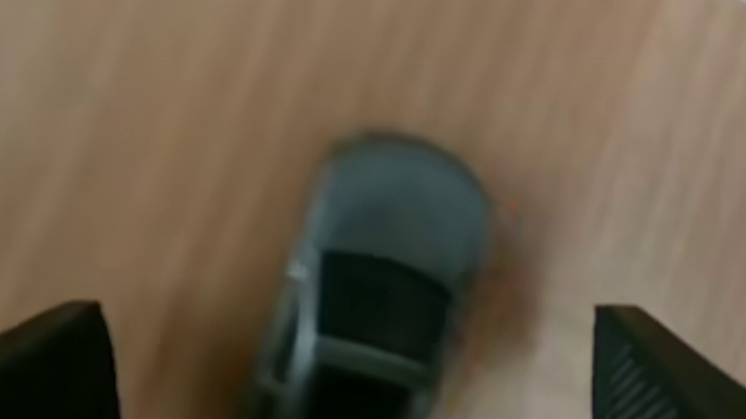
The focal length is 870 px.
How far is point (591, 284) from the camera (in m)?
0.143
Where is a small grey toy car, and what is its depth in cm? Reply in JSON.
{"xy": [388, 255], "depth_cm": 11.8}
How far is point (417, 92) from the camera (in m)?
0.137
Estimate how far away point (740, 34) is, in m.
0.149
